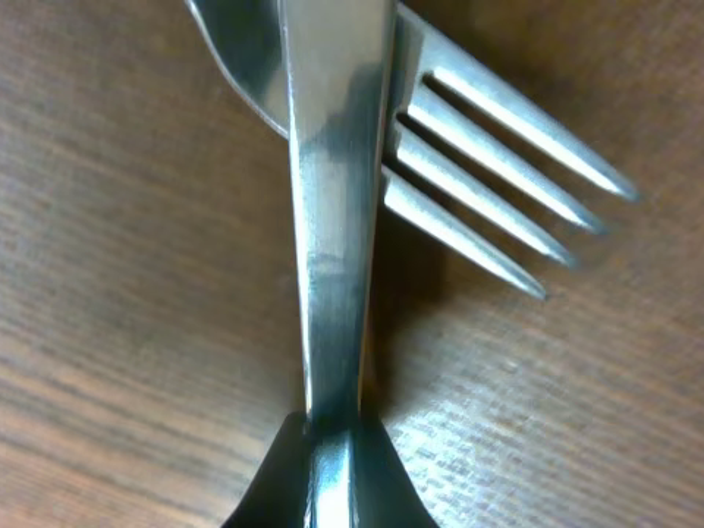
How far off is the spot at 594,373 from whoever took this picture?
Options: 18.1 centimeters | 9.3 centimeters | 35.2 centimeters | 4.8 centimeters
9.3 centimeters
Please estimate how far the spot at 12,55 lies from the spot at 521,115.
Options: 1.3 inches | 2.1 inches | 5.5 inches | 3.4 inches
3.4 inches
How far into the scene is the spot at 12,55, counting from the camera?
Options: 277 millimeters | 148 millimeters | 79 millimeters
79 millimeters
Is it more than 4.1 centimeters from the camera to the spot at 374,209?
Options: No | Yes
Yes
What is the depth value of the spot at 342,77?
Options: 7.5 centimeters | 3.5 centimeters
7.5 centimeters
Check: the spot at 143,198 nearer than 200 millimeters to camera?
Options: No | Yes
Yes
